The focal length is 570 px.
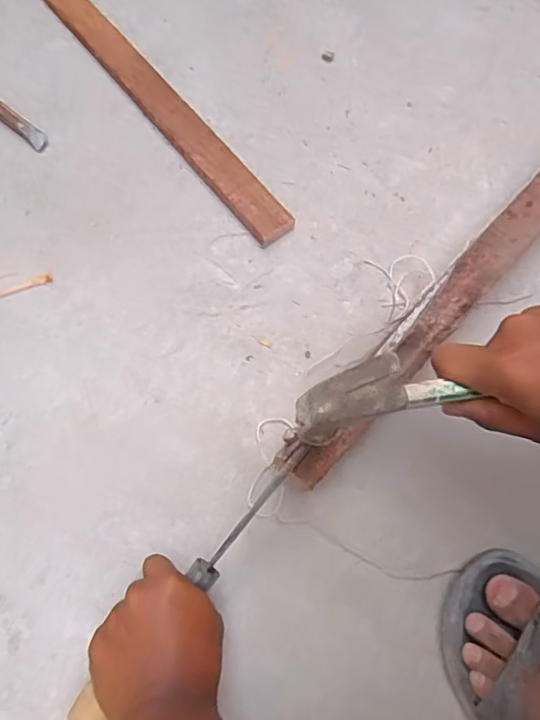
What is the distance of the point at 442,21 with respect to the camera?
0.626 meters

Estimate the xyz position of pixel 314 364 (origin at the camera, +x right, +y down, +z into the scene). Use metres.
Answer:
(0.039, 0.005, 0.508)

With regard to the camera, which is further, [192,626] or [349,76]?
[349,76]

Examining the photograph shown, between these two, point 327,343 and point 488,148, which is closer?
point 327,343

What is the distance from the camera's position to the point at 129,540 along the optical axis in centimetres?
45.1

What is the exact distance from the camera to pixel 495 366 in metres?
0.313

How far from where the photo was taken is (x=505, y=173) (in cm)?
56.9

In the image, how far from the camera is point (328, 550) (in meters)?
0.454

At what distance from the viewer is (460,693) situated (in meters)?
0.411

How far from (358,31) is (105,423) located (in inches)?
19.02

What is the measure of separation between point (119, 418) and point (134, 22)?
1.410 ft

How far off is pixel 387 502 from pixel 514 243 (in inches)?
9.47

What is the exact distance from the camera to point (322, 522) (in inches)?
18.07

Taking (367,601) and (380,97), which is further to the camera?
(380,97)

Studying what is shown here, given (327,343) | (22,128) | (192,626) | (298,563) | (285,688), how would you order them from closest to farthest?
(192,626)
(285,688)
(298,563)
(327,343)
(22,128)

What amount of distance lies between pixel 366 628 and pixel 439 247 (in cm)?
34.4

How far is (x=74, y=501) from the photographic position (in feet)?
1.508

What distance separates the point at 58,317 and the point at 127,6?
0.358m

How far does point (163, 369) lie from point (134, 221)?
0.153 metres

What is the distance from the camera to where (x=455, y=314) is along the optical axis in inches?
18.38

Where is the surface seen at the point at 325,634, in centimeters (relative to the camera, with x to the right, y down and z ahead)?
(4.2, 21.3, 43.2)

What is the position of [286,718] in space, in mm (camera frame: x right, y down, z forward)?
(11, 257, 396)

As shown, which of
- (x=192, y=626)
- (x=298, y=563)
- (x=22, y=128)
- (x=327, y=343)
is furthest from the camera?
(x=22, y=128)
